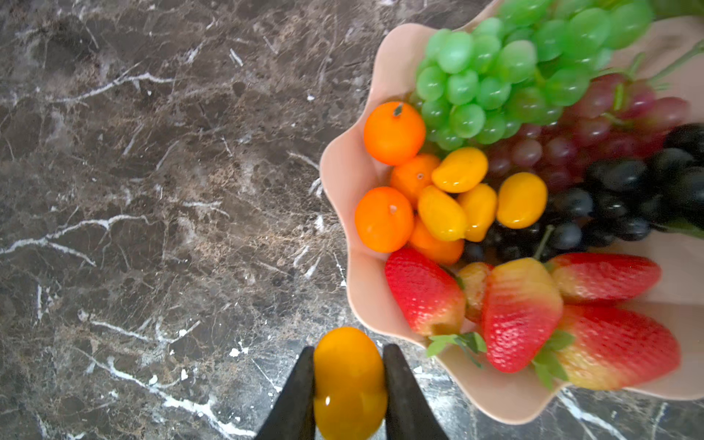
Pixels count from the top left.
**Tell me how wide the strawberry located at 426,292 is. A rough figure will do.**
4 centimetres.

**For this image, determine the depth of the fruit bowl. A rough figure will do.**
14 centimetres.

